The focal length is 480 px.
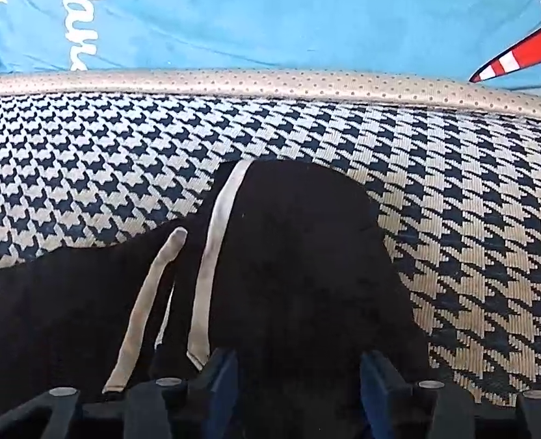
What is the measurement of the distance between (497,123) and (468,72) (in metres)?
0.062

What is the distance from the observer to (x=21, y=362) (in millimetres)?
204

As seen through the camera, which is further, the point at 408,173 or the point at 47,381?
the point at 408,173

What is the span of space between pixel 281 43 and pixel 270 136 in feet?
0.408

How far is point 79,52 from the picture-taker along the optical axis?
482 millimetres

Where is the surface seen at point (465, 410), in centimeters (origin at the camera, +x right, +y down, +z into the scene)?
(3.5, 3.4, 7.7)

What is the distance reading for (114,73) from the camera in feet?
1.494

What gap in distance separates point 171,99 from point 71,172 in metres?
0.125

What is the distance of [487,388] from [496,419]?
0.123m

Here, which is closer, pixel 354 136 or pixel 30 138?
pixel 354 136

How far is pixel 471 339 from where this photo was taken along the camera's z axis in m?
0.205

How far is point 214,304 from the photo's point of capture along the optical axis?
205mm

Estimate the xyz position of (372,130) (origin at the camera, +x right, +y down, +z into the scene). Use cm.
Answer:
(7.6, -6.8, 35.5)

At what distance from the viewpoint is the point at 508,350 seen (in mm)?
197

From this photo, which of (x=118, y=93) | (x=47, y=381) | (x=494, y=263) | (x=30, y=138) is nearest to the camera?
(x=47, y=381)

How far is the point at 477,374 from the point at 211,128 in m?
0.267

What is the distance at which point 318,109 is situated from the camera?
0.392 meters

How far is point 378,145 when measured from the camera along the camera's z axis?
13.26 inches

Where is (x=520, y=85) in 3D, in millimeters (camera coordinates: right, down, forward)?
(222, -124, 383)

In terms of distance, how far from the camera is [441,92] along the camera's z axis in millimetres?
385

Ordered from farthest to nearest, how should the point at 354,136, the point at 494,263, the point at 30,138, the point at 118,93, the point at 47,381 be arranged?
the point at 118,93 > the point at 30,138 > the point at 354,136 > the point at 494,263 > the point at 47,381

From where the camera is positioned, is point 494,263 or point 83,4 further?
point 83,4

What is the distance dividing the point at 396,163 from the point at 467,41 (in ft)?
0.540
